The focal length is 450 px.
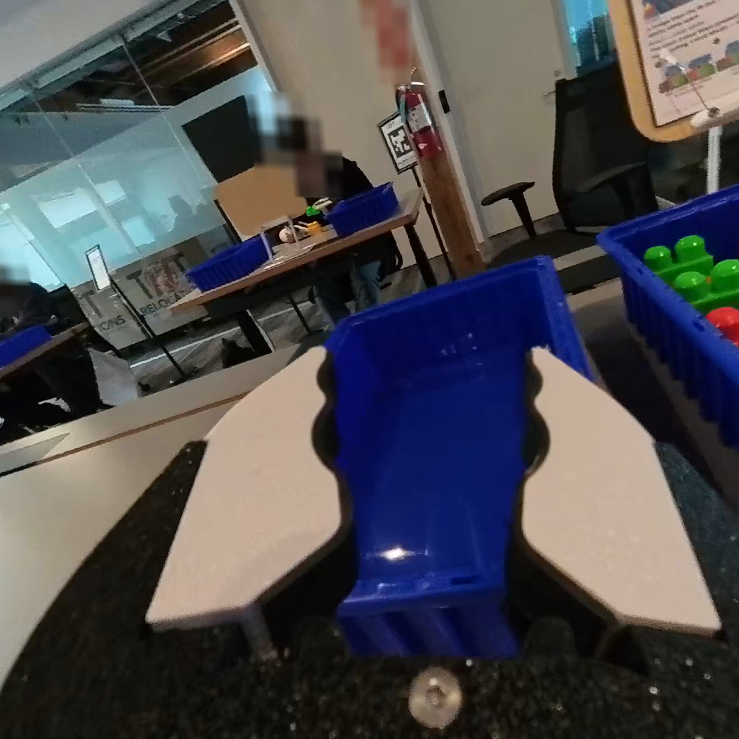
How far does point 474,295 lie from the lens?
1.759ft

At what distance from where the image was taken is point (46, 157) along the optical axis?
14.365 feet

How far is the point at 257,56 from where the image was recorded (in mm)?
3552

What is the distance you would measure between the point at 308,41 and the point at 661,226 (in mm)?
3884

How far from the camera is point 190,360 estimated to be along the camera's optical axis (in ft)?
14.638

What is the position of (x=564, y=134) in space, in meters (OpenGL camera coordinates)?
(0.806, 0.951, -1.759)

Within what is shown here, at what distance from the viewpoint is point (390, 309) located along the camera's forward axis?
1.897ft

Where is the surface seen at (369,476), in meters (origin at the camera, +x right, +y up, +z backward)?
(0.005, -0.109, -0.458)

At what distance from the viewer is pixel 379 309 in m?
0.586

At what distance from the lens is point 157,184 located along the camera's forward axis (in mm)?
4315

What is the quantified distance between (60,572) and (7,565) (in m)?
0.123

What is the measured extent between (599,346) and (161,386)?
4.139 m

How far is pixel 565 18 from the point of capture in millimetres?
3115

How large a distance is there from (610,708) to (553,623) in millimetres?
12

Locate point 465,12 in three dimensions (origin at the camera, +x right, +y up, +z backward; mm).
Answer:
(732, 2561, -3252)

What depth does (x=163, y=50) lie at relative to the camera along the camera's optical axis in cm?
384.3
